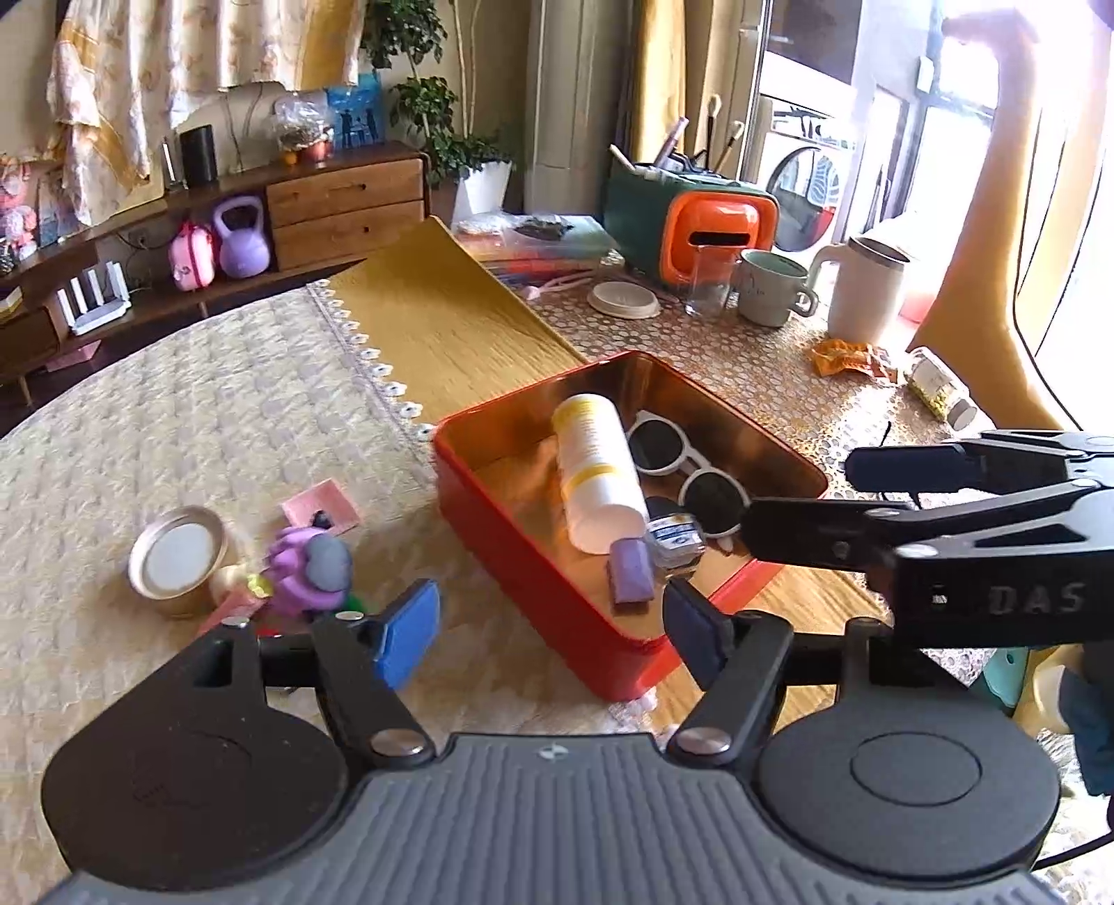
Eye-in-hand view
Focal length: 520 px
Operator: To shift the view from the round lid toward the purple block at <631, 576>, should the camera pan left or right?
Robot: right
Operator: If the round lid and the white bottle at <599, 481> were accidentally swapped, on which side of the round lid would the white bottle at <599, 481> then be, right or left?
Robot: left
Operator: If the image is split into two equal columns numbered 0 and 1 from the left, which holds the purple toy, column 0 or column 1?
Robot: column 0
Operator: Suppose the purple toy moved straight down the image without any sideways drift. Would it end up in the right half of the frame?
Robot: no
